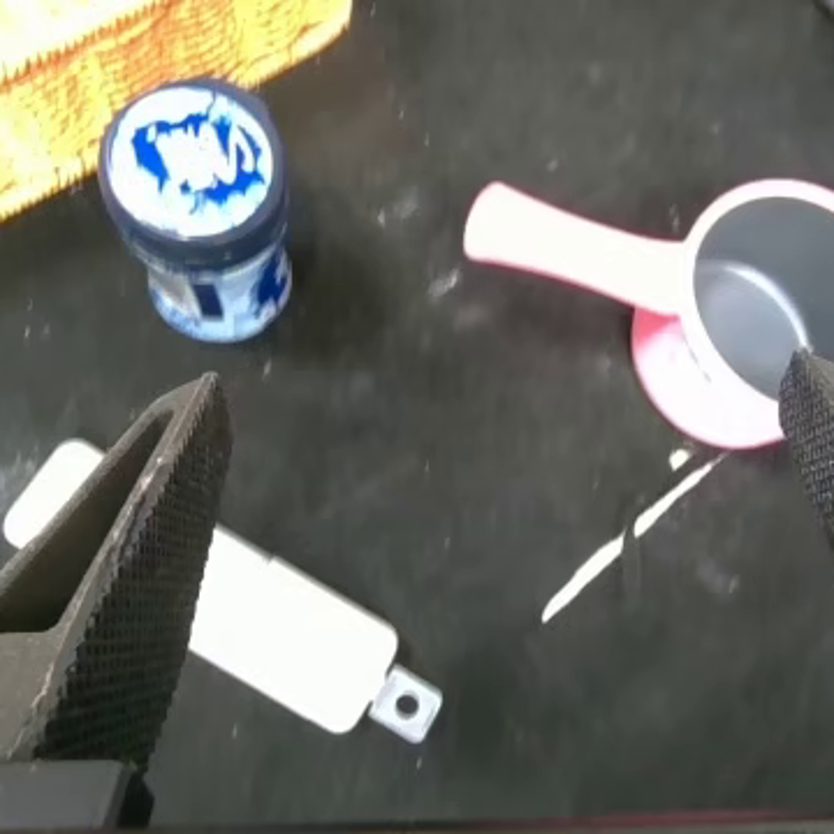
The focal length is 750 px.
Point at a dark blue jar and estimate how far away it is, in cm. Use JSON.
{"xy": [193, 184], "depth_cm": 19.5}
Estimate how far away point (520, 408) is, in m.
0.28
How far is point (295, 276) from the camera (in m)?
0.28
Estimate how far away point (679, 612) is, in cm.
27.3
